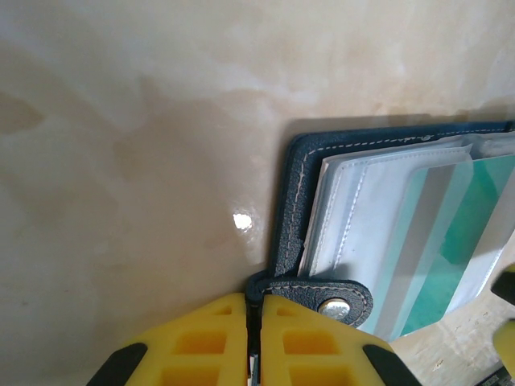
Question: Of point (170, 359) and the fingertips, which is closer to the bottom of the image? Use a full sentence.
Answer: Point (170, 359) is nearer the bottom of the image than the fingertips.

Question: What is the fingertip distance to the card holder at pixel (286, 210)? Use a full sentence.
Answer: The gap between the jaw tips and the card holder at pixel (286, 210) is about 1.3 in.

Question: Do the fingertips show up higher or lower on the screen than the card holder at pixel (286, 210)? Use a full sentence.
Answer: In the picture, the fingertips appear lower than the card holder at pixel (286, 210).

